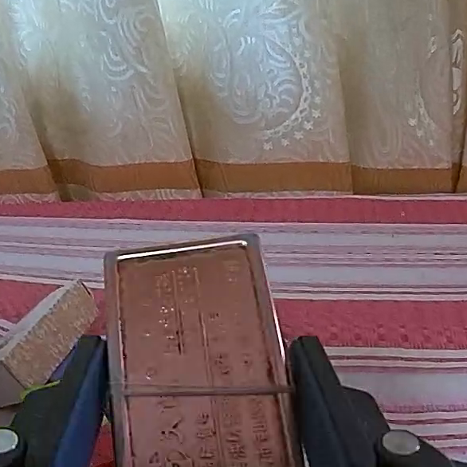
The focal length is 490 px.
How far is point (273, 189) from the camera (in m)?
0.481
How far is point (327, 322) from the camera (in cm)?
28.2
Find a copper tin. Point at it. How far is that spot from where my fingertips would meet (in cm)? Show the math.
Where the fingertips would meet: at (200, 357), depth ≈ 12.9 cm
Copper tin: at (201, 390), depth ≈ 10.6 cm
Forward = object depth - fingertip depth = 10.6 - 12.9 = -2.3 cm
Right of the fingertips ≈ 0.0 cm
Down from the fingertips ≈ 0.1 cm
Total distance = sqrt(forward^2 + right^2 + down^2) = sqrt((-2.3)^2 + 0.0^2 + 0.1^2) = 2.3 cm
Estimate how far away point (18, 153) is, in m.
0.498
